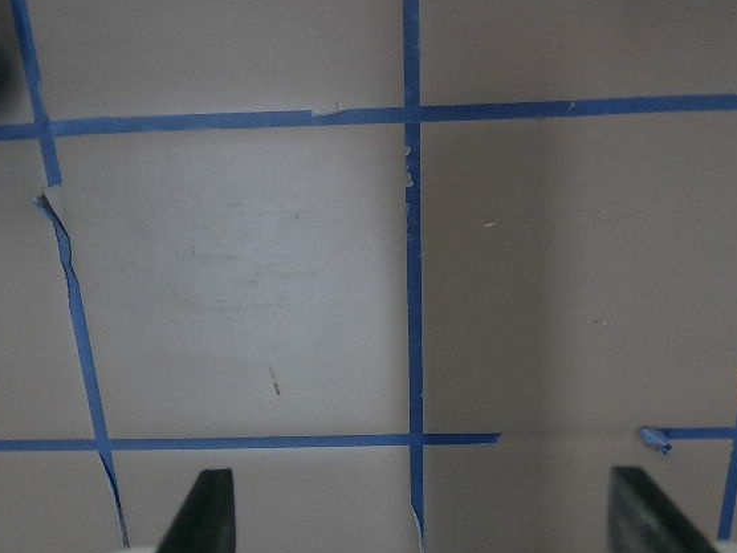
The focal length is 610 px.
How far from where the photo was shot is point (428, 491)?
0.481m

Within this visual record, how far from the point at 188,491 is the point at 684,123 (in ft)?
1.454

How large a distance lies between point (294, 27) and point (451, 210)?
0.152 meters

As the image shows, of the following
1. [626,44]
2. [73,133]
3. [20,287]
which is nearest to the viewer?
[626,44]

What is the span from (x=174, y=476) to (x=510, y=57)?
0.391 m

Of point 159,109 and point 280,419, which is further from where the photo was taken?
point 280,419

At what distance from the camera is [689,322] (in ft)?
1.408

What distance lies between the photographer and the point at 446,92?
0.386m

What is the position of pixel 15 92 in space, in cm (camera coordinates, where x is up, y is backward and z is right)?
(11.8, -39.1, -22.6)

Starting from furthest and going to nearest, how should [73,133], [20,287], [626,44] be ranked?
1. [20,287]
2. [73,133]
3. [626,44]

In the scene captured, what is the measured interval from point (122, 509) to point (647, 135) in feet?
1.561

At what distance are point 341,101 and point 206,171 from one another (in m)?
0.101

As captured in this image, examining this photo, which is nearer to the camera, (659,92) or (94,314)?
(659,92)

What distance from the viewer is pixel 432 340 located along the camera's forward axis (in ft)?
1.445

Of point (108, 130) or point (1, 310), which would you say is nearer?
point (108, 130)

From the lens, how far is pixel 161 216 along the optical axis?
41.6cm

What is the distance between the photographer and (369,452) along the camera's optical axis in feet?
1.547

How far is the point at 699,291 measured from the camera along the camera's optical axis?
0.421 m

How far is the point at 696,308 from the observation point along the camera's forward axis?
42.6 centimetres

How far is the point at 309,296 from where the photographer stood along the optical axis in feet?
1.417

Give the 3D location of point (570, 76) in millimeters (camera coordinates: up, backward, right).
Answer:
(125, -381, 126)

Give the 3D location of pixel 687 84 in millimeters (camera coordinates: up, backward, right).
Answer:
(120, -379, 198)

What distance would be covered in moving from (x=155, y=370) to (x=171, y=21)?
0.241m
